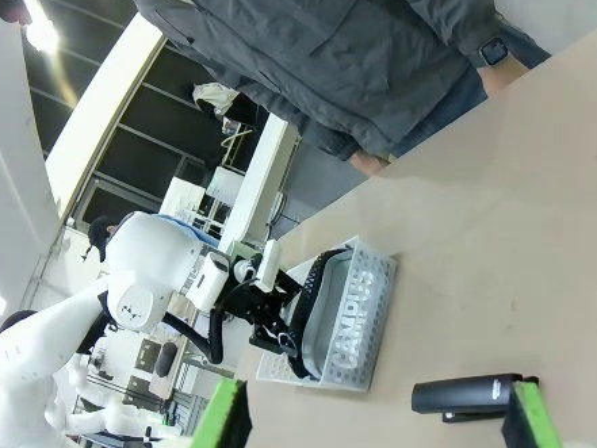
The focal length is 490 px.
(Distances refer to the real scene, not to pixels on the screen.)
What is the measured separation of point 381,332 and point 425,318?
94 millimetres

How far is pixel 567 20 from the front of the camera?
176.1cm

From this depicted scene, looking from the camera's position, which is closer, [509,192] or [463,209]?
[509,192]

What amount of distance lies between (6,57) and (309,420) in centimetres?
288.5

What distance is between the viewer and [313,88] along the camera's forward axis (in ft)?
2.553

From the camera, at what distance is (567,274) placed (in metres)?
0.383

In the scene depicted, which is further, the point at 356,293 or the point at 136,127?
the point at 136,127

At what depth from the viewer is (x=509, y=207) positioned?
1.631ft

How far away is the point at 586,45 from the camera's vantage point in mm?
463

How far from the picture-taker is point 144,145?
5.690 m

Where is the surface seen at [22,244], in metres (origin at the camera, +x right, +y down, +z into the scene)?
(-2.746, 0.179, 4.322)

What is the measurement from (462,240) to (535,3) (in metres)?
2.098

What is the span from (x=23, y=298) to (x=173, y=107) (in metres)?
2.886

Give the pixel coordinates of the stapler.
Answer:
(466,395)

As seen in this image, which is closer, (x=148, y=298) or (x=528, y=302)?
(x=528, y=302)

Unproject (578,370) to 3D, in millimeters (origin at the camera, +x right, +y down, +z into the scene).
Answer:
(220, 116, 330)

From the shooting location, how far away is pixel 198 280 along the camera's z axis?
690mm

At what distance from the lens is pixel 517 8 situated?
2192 millimetres
